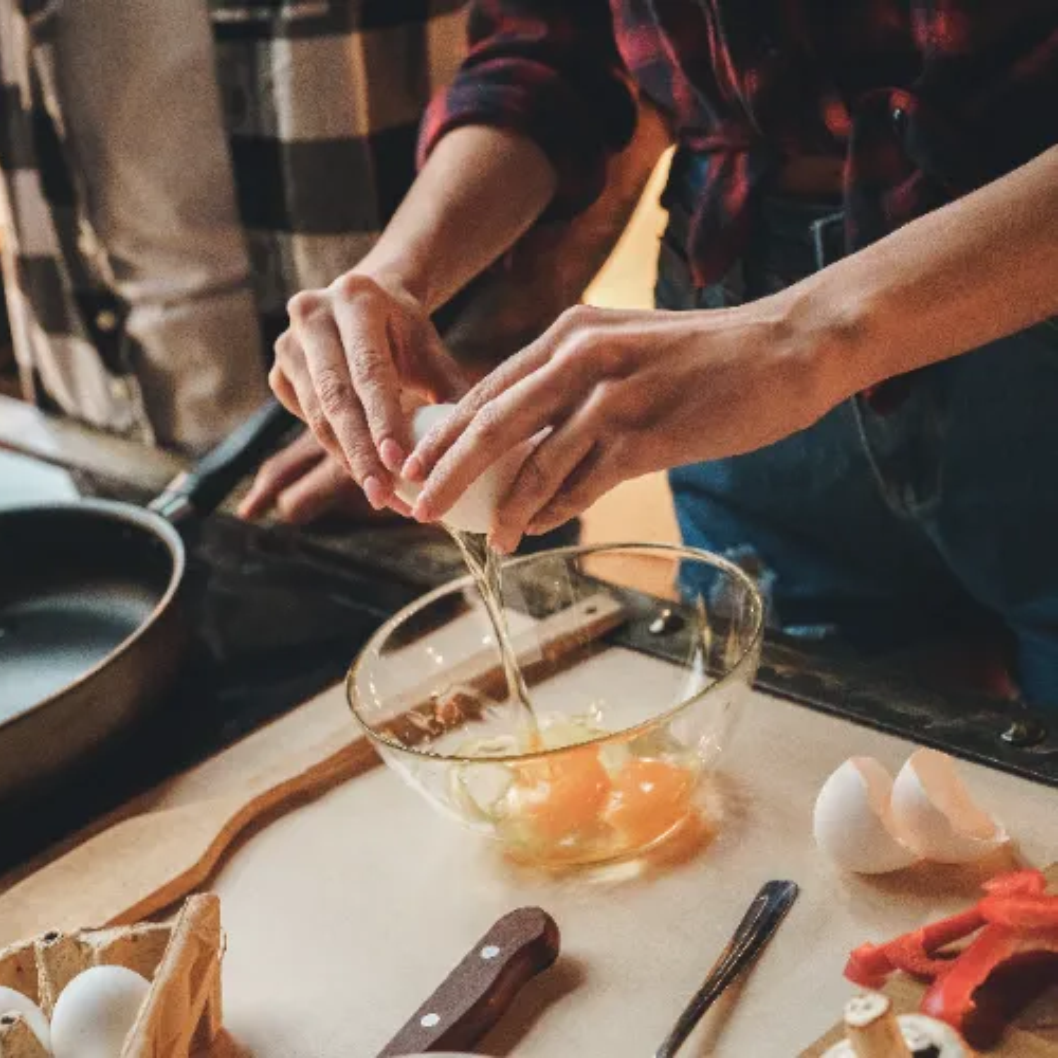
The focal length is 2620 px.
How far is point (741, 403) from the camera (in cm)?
107.2
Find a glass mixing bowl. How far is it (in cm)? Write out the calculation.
Location: (585, 688)
Opposite edges: (377, 748), (758, 646)
Size in pixels = sqrt((758 - 377)^2 + (748 - 646)^2) = 394 px
Real size ≈ 18.2 cm
Distance from the camera = focal length * real size / size in pixels = 2620 * 18.2 / 394 = 121.0 cm
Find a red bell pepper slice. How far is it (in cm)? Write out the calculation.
Location: (913, 951)
Opposite edges: (845, 976), (984, 919)
Size in pixels = sqrt((984 - 845)^2 + (976 - 919)^2) = 150 px
Real size ≈ 5.7 cm
Distance from the camera = focal length * real size / size in pixels = 2620 * 5.7 / 150 = 99.6 cm
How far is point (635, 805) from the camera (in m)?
1.10
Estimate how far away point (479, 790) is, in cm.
111.0
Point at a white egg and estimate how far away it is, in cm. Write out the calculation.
Location: (477, 491)
Opposite edges: (413, 413), (494, 515)
Size in pixels = sqrt((494 - 413)^2 + (515 - 413)^2) = 130 px
Real size ≈ 5.4 cm
Distance from the camera = focal length * real size / size in pixels = 2620 * 5.4 / 130 = 108.8 cm
